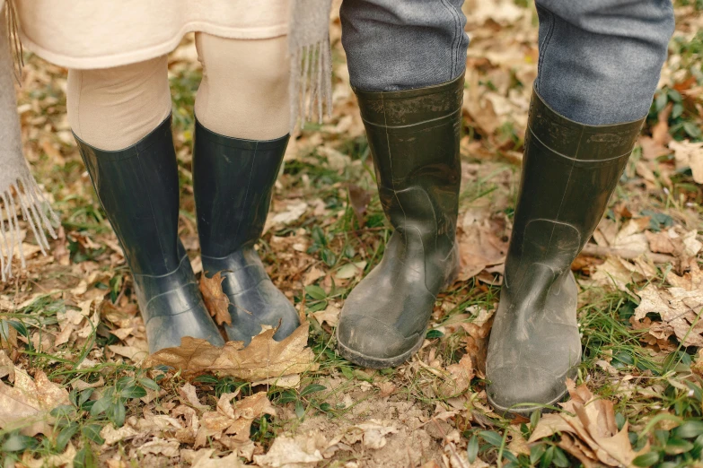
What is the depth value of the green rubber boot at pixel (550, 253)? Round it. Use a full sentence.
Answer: From the viewpoint of this photo, the green rubber boot at pixel (550, 253) is 4ft away.
